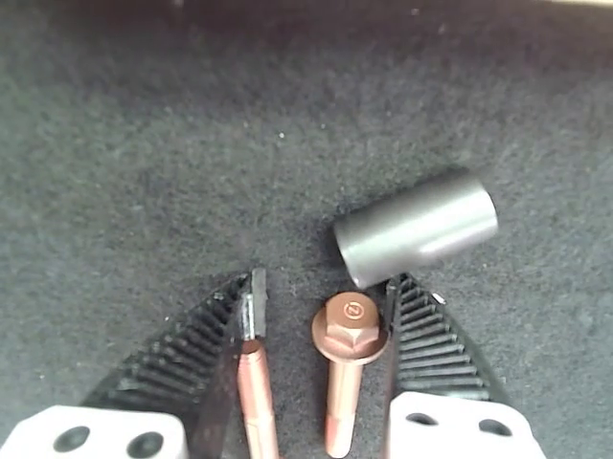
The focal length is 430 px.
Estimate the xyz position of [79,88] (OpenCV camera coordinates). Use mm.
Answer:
(-56, -35, 113)

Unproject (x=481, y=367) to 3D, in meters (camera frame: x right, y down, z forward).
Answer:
(0.038, 0.030, 0.091)

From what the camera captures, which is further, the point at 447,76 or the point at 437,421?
the point at 447,76

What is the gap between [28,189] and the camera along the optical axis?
12.7 centimetres

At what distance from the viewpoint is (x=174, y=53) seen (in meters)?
0.109

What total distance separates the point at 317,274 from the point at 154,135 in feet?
0.217

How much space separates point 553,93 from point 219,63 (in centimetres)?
8.8

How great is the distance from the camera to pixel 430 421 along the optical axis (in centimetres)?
7.9

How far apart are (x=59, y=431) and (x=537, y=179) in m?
0.133

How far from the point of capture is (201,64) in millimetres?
111

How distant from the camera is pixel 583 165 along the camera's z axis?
12.6cm

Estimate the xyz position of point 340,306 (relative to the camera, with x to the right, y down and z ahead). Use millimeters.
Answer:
(13, 26, 135)

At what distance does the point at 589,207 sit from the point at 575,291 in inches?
1.29

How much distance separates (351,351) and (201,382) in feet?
0.181

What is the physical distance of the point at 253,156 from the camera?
0.404 feet

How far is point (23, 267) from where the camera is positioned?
0.460 feet

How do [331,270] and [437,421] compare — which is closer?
[437,421]

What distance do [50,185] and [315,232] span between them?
0.260ft

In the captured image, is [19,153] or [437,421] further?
[19,153]

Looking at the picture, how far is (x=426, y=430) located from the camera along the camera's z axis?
7.6cm

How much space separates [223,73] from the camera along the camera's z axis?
112 millimetres
